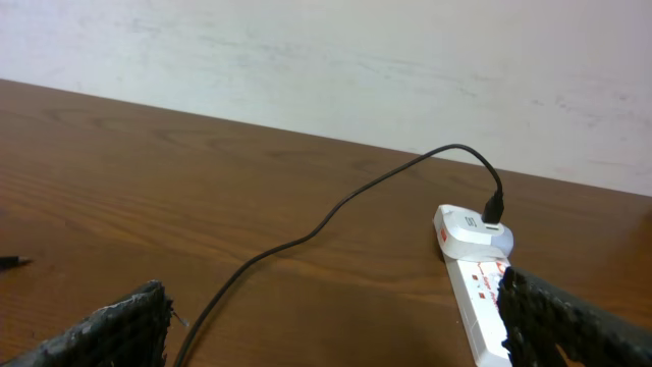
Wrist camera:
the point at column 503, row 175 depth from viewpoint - 23.2 in
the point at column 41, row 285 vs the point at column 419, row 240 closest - the point at column 41, row 285
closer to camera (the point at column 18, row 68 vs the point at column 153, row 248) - the point at column 153, row 248
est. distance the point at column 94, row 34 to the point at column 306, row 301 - 24.1 in
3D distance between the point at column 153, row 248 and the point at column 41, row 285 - 3.5 in
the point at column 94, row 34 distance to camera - 23.0 in
